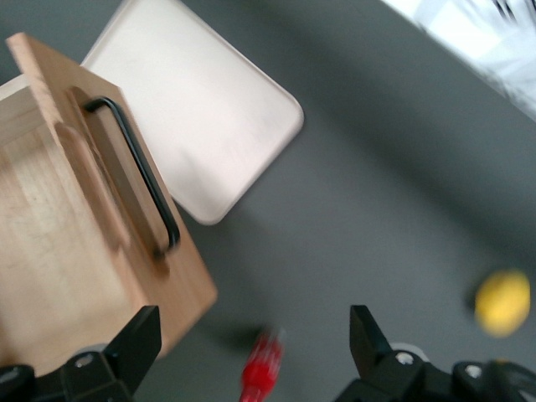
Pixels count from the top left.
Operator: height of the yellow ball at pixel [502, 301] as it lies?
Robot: 5.8 cm
